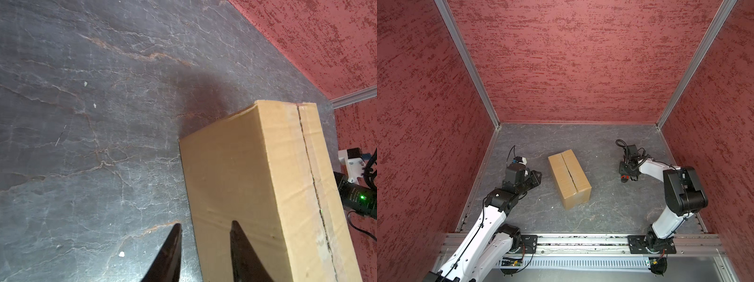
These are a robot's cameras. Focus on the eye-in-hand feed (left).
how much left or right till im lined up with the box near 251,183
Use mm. right by 44
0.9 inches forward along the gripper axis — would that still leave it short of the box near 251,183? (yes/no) Yes
